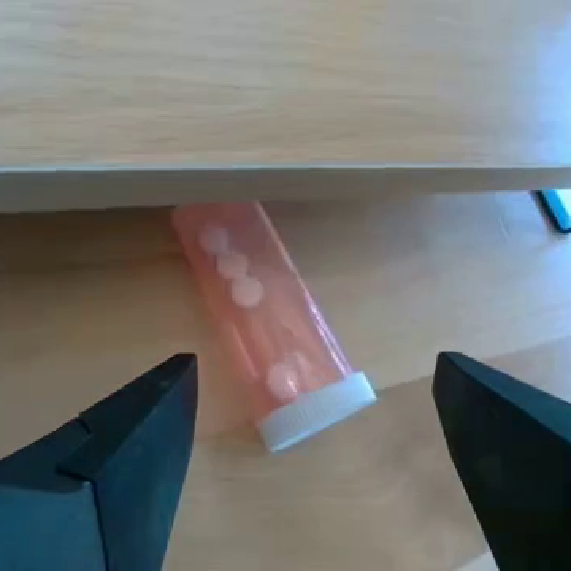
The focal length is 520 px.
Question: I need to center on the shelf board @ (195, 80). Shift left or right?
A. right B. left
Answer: B.

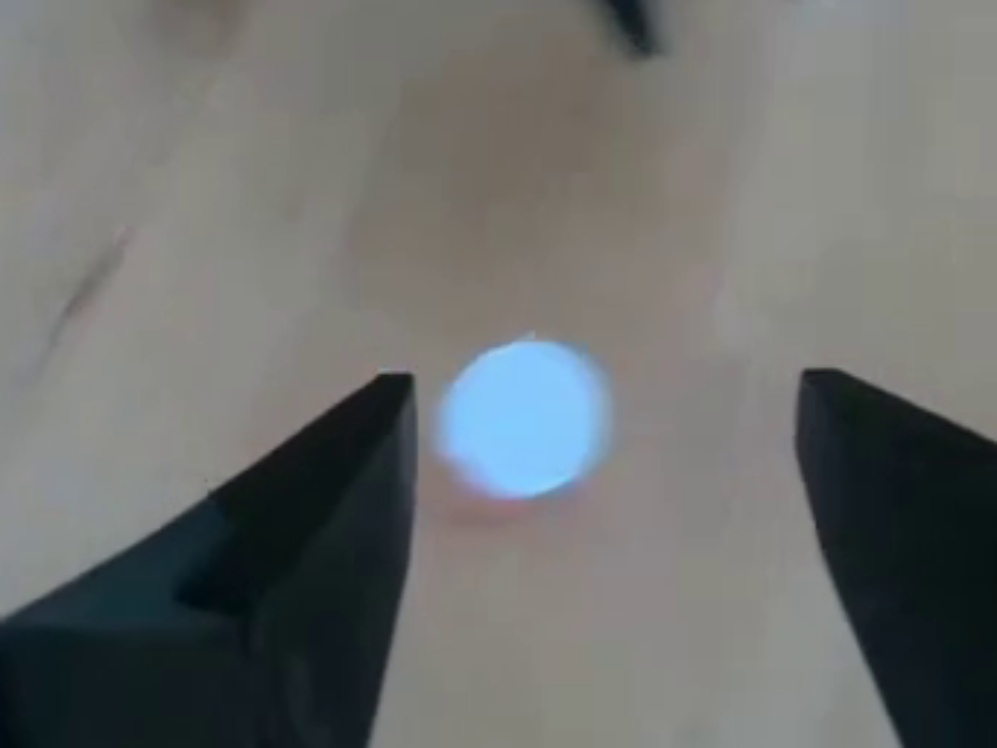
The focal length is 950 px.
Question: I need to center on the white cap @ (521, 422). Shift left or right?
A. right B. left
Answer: B.

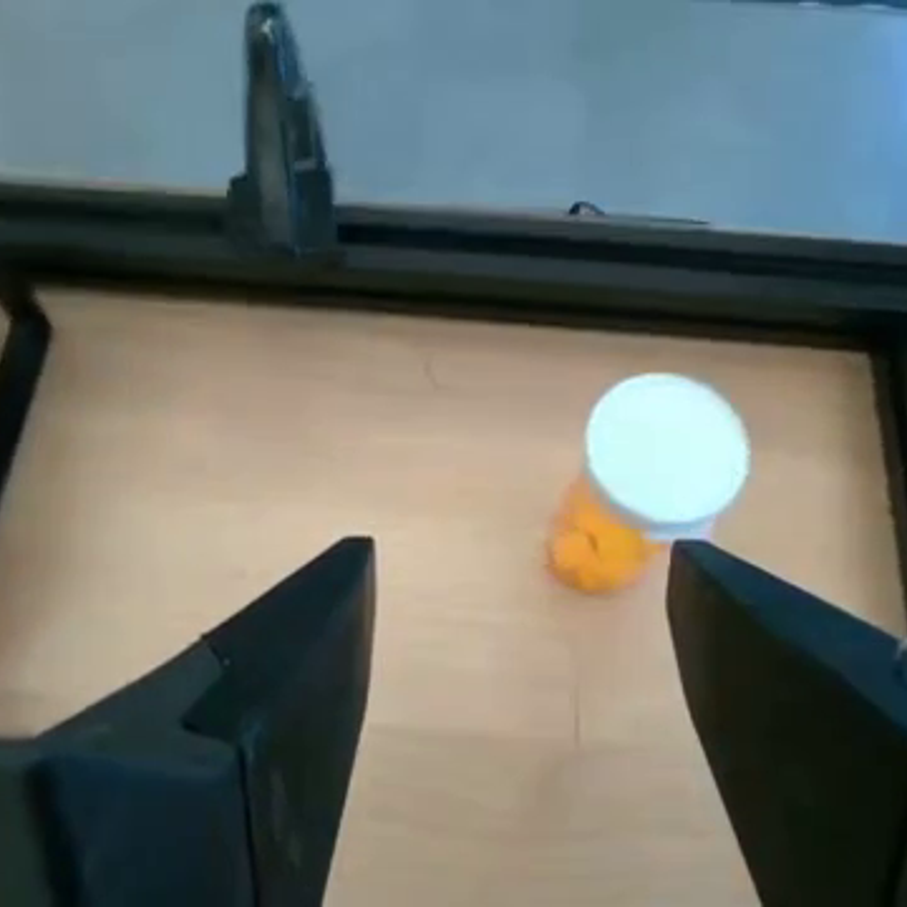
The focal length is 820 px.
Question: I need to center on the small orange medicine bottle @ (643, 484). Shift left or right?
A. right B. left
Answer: A.

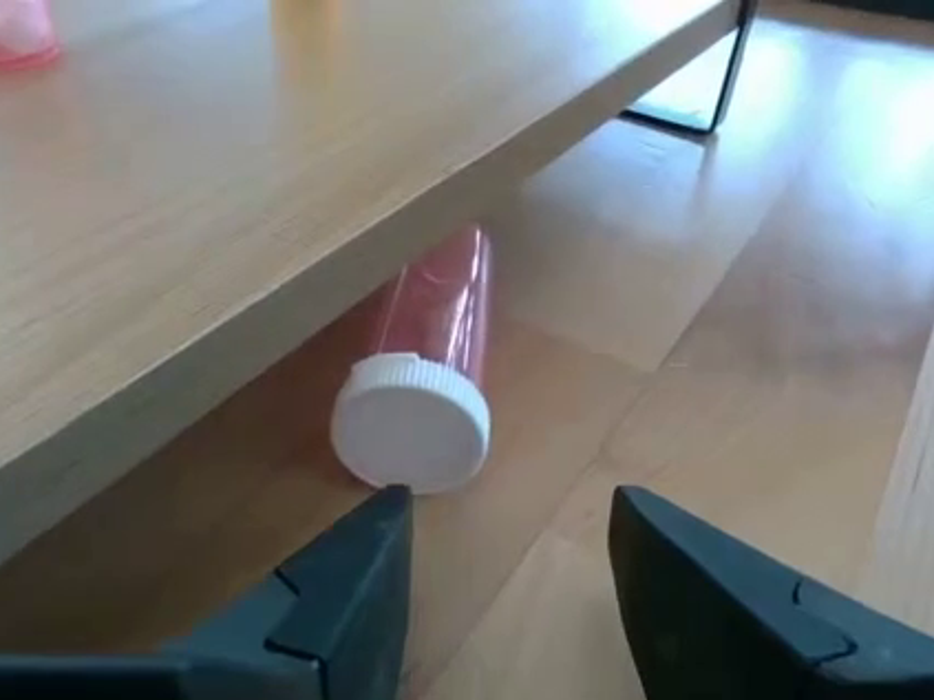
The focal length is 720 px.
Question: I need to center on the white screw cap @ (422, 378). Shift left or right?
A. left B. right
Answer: A.

